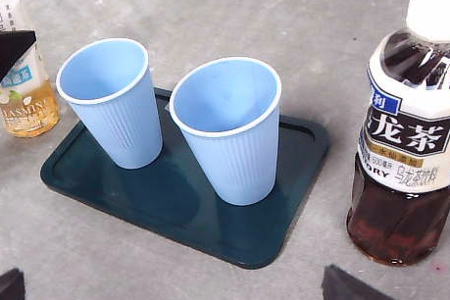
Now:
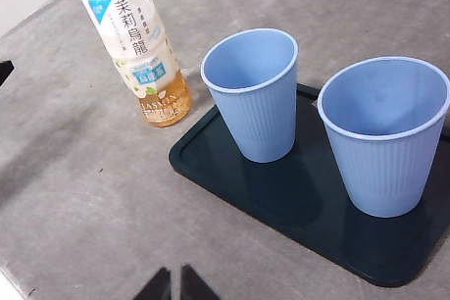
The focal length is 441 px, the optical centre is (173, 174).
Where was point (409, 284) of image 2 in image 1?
[273, 262]
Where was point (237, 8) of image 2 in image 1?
[96, 18]
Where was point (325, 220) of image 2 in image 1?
[197, 215]
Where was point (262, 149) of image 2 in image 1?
[131, 155]
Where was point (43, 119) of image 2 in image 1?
out of view
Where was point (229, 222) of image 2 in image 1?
[109, 232]
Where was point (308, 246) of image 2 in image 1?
[184, 243]
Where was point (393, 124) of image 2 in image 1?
[242, 118]
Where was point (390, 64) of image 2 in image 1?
[230, 64]
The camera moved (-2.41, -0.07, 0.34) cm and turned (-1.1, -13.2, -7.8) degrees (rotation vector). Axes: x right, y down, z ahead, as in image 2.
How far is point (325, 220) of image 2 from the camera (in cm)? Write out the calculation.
Match in image 1: (197, 215)
Lens distortion: small
Corrected for the turn = (197, 215) rotated by (1.1, 13.2, 7.8) degrees = (296, 218)
Shift in x = 296 - 325 = -29 px
Pixels from centre = 296 - 173 = 123 px
Depth = (focal length * move right - pixels from centre * move ahead) / shift = (441 * (-2.41) - 123 * 0.34) / (-29) = (-1062.81 - 41.82) / (-29) = -1104.63 / (-29) = 38.1 cm
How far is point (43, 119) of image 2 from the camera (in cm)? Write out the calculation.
Match in image 1: out of view, so can't triangulate
Depth: about 63.8 cm
